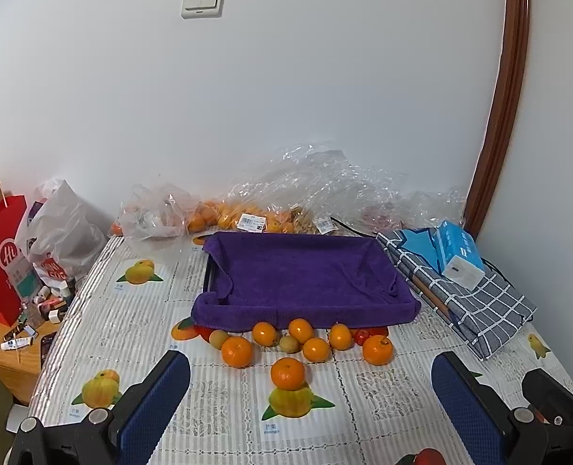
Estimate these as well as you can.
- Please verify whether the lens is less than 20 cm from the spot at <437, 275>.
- no
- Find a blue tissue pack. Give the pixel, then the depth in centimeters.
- <458, 256>, 47.8 cm
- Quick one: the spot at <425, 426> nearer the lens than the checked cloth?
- yes
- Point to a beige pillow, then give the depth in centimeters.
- no beige pillow visible
